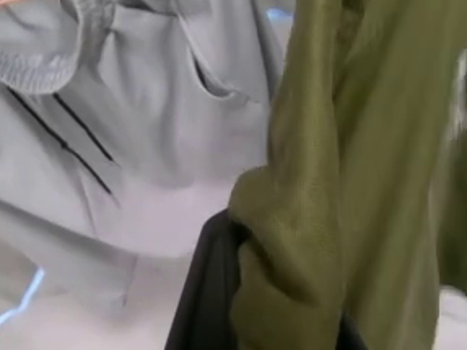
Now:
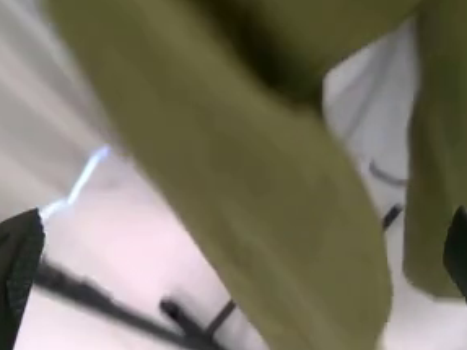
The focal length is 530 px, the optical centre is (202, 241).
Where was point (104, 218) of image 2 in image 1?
[55, 325]
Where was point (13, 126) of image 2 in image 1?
out of view
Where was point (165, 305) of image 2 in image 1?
out of view
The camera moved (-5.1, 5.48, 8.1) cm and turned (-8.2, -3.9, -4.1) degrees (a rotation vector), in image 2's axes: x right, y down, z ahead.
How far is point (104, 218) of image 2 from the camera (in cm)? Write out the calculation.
In image 1: (55, 325)
Lens distortion: small
Without the rotation = (55, 325) rotated by (8.2, 3.9, 4.1) degrees = (92, 239)
Shift in y = 239 − 218 = 21 px
Pixels from centre = 239 − 241 = -2 px
Depth = (focal length × move down − pixels from centre × move ahead) ÷ shift = (530 × 5.48 − (-2) × 8.1) ÷ 21 = (2904.4 − (-16.2)) ÷ 21 = 2920.6 ÷ 21 = 139.1 cm
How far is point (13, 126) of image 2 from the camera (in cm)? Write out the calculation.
In image 1: out of view, so can't triangulate
Estimated depth ≈ 120.7 cm
